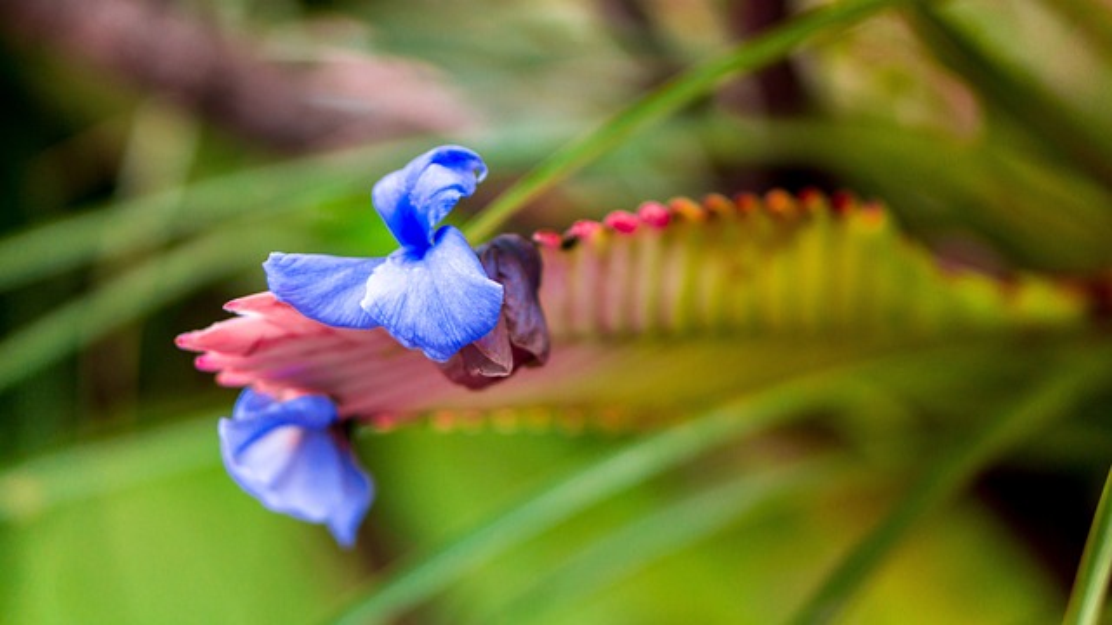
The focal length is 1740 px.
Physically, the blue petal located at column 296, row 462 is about 25 mm in length.
